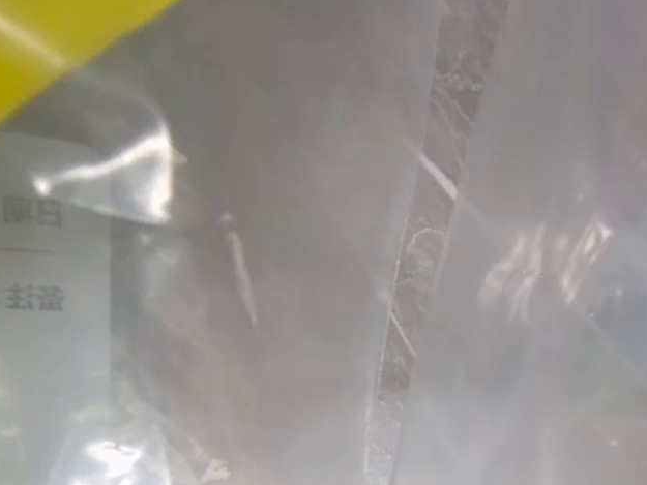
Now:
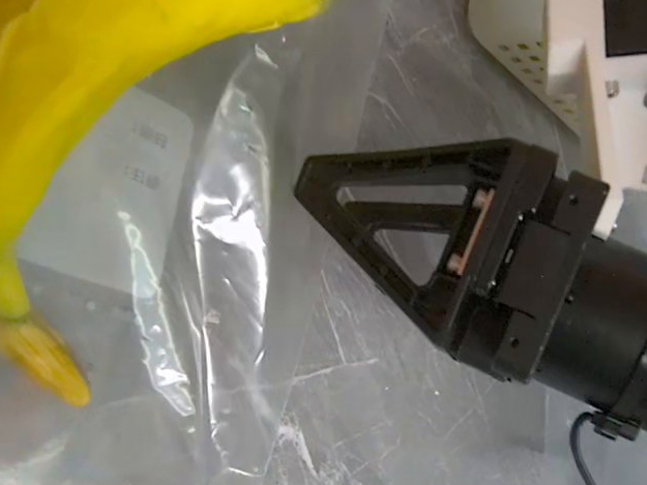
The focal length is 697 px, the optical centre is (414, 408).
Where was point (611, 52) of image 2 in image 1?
moved
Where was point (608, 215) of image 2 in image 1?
moved
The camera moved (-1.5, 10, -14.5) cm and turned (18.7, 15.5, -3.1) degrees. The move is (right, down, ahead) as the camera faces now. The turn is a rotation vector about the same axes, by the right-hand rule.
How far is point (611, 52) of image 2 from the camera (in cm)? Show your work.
Same point in image 1: it moved, so can't triangulate
Estimated depth ≈ 26.4 cm
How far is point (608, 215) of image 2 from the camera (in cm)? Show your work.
Same point in image 1: it moved, so can't triangulate
Estimated depth ≈ 23.4 cm
